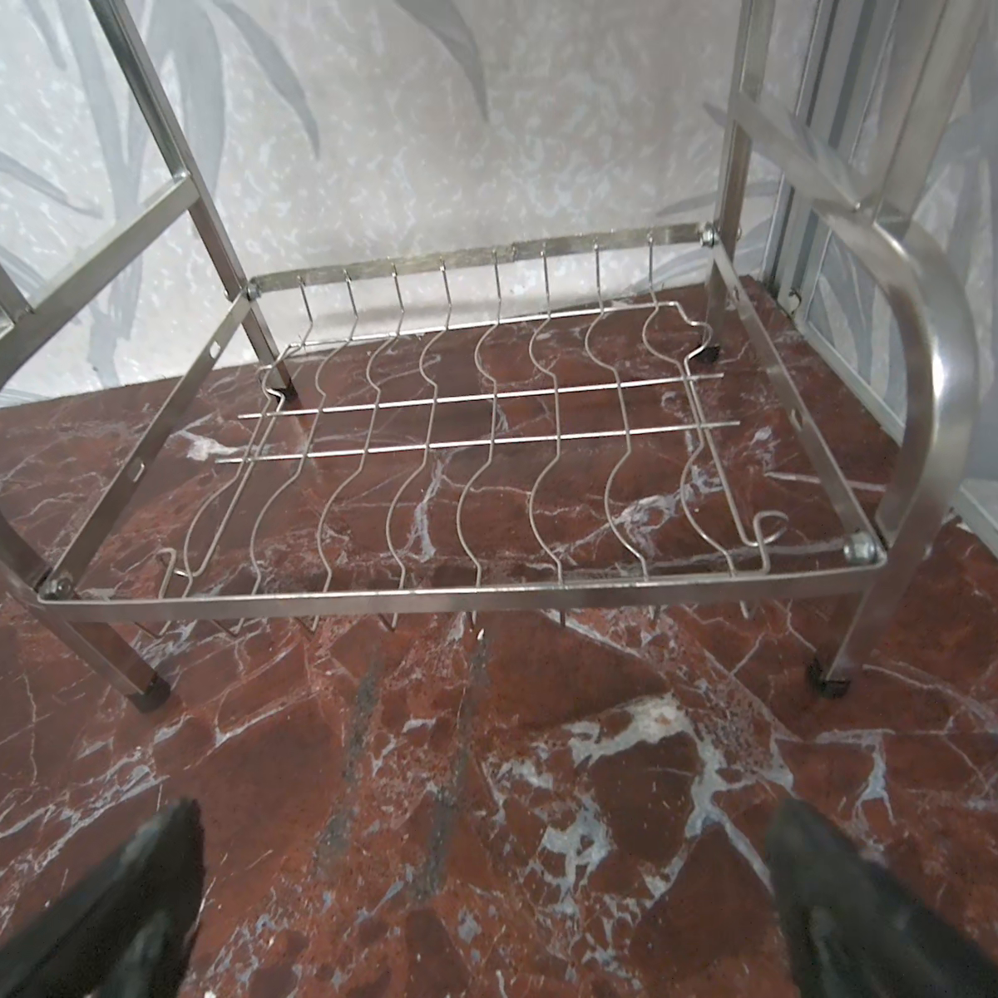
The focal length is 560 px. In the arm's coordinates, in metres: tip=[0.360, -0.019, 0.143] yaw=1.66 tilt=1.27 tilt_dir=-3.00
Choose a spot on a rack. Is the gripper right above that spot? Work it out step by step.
Rack: at (634, 413)
Going straight down, the gripper lands at: (531, 971)
Error right in the image ≈ 0.088 m
Error up in the image ≈ 0.267 m
Image right, in the arm's axes = (cos(yaw), sin(yaw)) = (cos(1.66), sin(1.66)) = (-0.089, 0.996)
Image up, in the arm's axes = (-sin(yaw), cos(yaw)) = (-0.996, -0.089)
Move = error right × image right + error up × image up = 0.088 × (-0.089, 0.996) + 0.267 × (-0.996, -0.089) = (-0.274, 0.064) m
Goal = tip + move = (0.360, -0.019) + (-0.274, 0.064) = (0.086, 0.045) m
Distance to move = √((-0.274)² + 0.064²) = 0.281 m
Lined up (within 0.02 m)? 0.281 ≥ 0.02, so no
